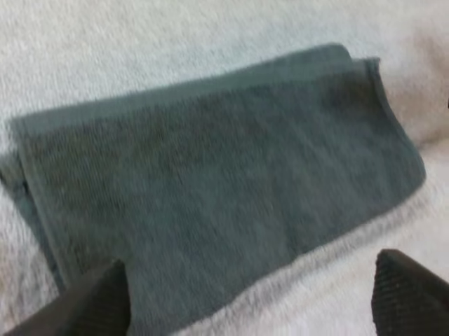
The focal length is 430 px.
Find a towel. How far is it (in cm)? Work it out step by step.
Pixel: (205, 182)
Edge pixels: (192, 81), (241, 292)
Span in pixels = √((241 - 192)² + (292 - 81)²) = 217 px
Actual span ≈ 14.1 cm
Distance = focal length · actual span / span in pixels = 430 · 14.1 / 217 = 27.9 cm
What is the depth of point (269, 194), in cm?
29.7
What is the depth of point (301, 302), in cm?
29.4
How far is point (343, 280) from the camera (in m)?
0.315
